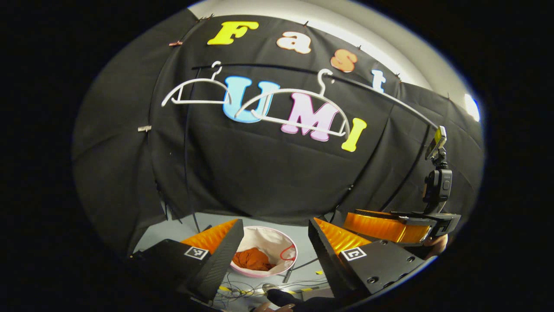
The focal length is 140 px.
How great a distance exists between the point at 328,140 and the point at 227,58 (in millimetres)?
885

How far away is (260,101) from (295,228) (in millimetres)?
1307

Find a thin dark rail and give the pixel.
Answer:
(399, 102)

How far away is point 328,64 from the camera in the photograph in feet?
2.14

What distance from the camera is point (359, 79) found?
2.246ft

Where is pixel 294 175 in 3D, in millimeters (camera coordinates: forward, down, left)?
(984, 142, -126)

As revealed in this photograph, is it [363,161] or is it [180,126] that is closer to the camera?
[180,126]

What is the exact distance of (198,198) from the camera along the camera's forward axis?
42.16 inches

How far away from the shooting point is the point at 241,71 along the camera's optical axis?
0.64 m

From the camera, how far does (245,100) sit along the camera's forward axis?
0.73 metres

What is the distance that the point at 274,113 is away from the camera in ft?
2.56

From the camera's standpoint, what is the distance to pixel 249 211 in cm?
122.5

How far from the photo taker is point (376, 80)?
0.64 meters

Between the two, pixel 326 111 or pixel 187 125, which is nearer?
pixel 187 125

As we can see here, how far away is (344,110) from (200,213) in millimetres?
1662

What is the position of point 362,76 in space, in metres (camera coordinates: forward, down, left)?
(0.666, -0.658, -0.602)

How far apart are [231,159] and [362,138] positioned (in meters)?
0.93

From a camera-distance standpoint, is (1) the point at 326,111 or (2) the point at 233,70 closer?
(2) the point at 233,70
